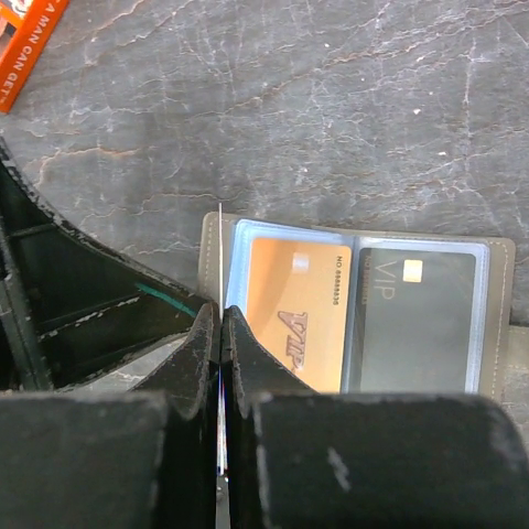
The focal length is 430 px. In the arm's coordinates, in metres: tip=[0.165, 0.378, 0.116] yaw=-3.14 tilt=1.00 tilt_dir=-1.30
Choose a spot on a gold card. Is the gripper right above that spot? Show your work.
Gold card: pixel (299, 280)
Spot straight below the gripper: (281, 308)
Error right in the image: about 0.009 m
Error up in the image: about 0.014 m
Image right, in the arm's axes = (cos(yaw), sin(yaw)) = (cos(-3.14), sin(-3.14)) = (-1.000, -0.002)
Image up, in the arm's axes = (-sin(yaw), cos(yaw)) = (0.002, -1.000)
Move = error right * image right + error up * image up = 0.009 * (-1.000, -0.002) + 0.014 * (0.002, -1.000) = (-0.009, -0.014) m
New position = tip + move = (0.165, 0.378) + (-0.009, -0.014) = (0.156, 0.364) m
Length of the move = sqrt((-0.009)^2 + (-0.014)^2) = 0.017 m
Lined up (within 0.02 m)? 0.017 < 0.02, so yes
